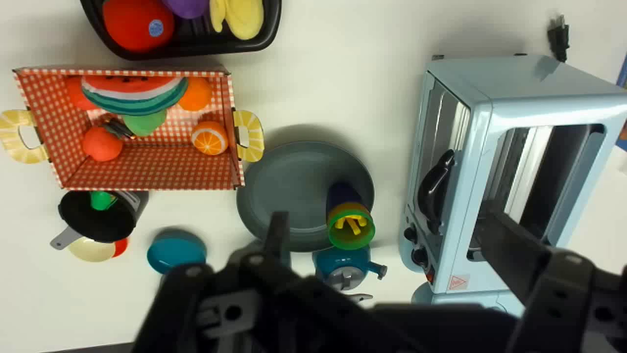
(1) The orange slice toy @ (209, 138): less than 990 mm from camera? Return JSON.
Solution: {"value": true}
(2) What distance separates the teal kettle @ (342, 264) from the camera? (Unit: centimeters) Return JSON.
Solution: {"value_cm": 68.4}
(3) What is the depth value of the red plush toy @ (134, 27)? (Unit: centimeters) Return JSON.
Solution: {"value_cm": 44.5}
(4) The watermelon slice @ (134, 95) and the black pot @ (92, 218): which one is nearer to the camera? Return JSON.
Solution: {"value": "watermelon slice"}
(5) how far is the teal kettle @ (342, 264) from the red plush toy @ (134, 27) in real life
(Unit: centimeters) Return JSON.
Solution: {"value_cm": 50.7}
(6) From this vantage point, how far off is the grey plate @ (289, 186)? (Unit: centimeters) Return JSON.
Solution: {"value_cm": 66.3}
